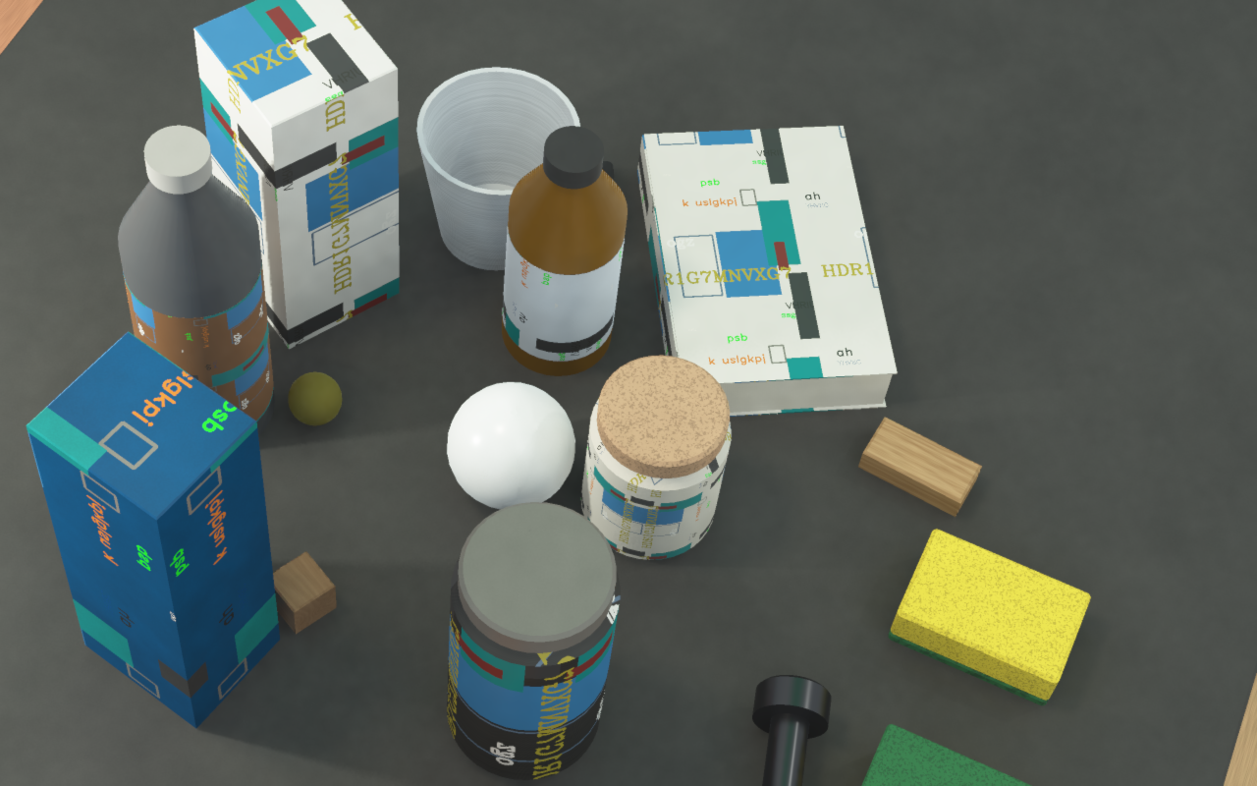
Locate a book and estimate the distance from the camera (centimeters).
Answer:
(766,267), 125.0 centimeters

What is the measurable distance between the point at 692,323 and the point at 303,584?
10.10 inches

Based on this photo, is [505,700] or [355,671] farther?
[355,671]

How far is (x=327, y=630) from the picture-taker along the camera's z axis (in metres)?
1.15

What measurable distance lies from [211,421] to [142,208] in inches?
5.76

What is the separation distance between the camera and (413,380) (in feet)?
4.04

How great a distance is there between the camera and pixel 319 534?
117.6cm

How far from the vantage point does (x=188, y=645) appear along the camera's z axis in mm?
1041

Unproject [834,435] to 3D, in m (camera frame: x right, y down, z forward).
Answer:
(0.113, 0.023, 1.235)

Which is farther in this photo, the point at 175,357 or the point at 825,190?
the point at 825,190

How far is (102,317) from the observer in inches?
48.73

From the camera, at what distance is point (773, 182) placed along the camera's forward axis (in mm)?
1283

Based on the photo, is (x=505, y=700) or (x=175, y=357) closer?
(x=505, y=700)

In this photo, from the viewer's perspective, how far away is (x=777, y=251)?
1257 mm

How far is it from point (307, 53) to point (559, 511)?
0.873 ft

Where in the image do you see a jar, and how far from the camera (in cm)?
(530, 640), 98.5 cm

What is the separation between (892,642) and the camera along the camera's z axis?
1.17 metres

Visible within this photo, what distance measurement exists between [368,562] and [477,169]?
254 mm

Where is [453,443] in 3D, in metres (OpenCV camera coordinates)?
(-0.090, 0.026, 1.159)
